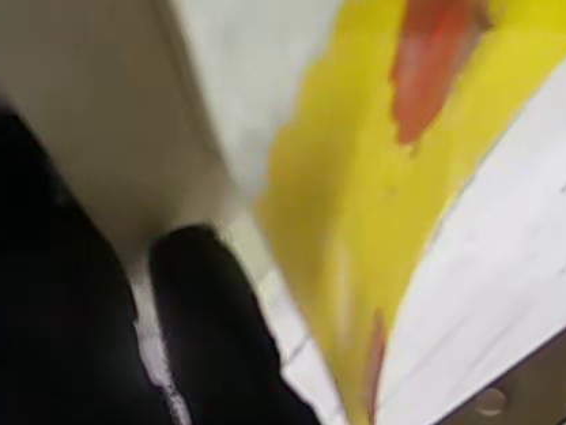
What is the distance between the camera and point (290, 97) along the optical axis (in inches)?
6.53

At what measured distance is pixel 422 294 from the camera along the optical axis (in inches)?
11.33

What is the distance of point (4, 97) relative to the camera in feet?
0.374

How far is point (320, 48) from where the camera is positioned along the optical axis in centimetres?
16.5

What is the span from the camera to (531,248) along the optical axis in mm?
339

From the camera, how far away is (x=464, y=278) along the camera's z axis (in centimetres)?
30.8

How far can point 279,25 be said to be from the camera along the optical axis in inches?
5.95
